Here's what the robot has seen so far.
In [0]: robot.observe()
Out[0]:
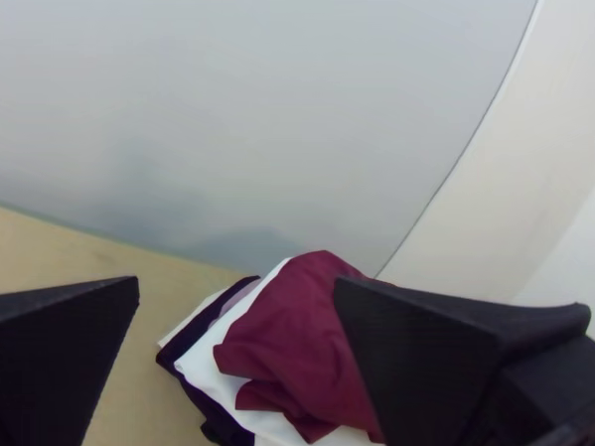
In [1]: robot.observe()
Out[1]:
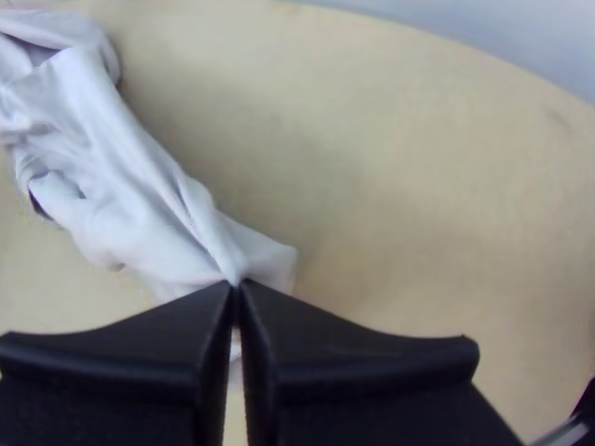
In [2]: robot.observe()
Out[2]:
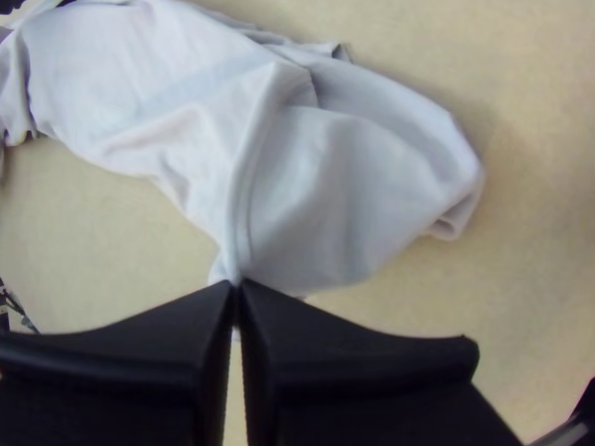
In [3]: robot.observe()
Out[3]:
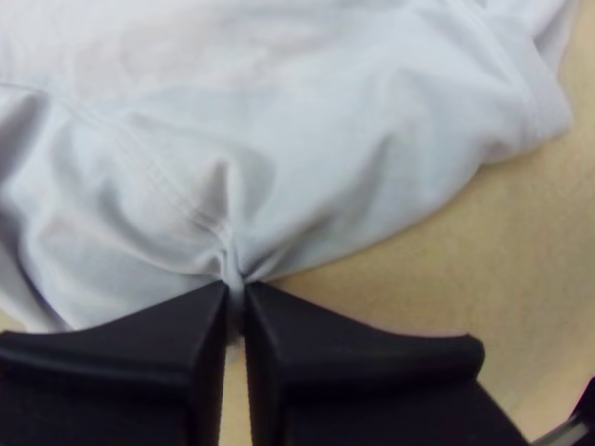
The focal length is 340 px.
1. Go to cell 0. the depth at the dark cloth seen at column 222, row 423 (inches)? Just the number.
11.8
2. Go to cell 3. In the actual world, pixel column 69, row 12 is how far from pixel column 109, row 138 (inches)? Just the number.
2.4
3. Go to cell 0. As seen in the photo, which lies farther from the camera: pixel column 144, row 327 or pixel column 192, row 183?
pixel column 192, row 183
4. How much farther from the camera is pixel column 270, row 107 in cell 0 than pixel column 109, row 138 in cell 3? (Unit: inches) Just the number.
15.0
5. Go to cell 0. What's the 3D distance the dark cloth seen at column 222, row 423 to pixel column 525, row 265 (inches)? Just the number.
51.6
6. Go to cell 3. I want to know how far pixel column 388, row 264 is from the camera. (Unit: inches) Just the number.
4.8
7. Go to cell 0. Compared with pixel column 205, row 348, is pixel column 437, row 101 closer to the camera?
no
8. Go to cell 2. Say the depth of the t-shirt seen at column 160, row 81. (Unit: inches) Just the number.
7.7
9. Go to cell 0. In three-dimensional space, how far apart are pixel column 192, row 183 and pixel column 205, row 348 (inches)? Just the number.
11.8
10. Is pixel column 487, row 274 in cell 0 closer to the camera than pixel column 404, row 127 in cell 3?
no
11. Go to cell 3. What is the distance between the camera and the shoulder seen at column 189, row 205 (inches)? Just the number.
4.1
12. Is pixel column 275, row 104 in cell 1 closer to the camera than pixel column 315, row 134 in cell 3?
no
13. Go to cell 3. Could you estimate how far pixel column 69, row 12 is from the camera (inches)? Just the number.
3.7
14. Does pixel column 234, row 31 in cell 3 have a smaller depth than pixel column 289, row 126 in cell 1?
yes
